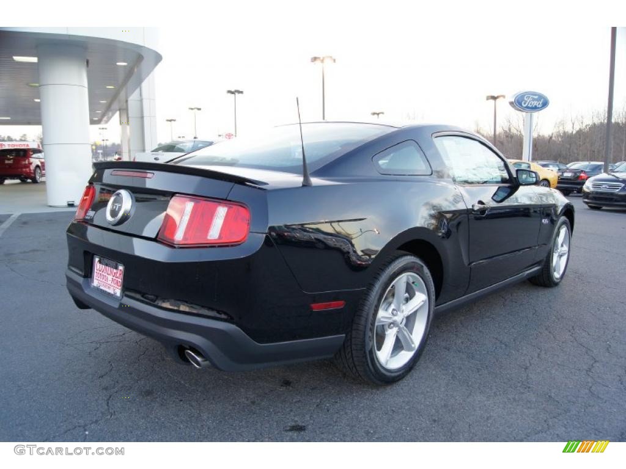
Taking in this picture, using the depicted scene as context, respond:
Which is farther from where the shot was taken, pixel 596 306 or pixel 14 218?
pixel 14 218

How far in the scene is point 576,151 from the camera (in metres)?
56.2

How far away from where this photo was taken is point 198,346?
2.22 metres

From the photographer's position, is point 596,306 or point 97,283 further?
point 596,306

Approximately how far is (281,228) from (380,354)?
103 centimetres

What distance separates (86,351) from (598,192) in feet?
42.8

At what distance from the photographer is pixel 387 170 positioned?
9.71 ft

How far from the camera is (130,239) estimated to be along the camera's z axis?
97.9 inches

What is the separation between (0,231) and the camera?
8508mm

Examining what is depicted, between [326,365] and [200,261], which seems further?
[326,365]

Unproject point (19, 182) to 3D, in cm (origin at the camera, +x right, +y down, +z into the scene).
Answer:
(-1510, -266, 2570)

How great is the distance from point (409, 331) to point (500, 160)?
1.85 m

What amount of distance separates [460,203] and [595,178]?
12.0m

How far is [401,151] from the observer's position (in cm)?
312

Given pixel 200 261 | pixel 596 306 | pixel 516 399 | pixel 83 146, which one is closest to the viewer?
pixel 200 261

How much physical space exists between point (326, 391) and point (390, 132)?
161 centimetres

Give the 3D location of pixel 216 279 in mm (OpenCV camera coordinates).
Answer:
(-432, 200, 2230)

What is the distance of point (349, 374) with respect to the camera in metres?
2.74

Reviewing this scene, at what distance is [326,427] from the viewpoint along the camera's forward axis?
2453 millimetres

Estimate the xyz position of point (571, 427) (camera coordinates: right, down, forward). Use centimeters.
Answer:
(127, 95, 245)

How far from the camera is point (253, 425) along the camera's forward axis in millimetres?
2457

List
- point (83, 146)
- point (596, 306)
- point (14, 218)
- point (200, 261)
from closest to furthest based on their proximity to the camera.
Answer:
point (200, 261), point (596, 306), point (14, 218), point (83, 146)

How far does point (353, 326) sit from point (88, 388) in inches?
60.0
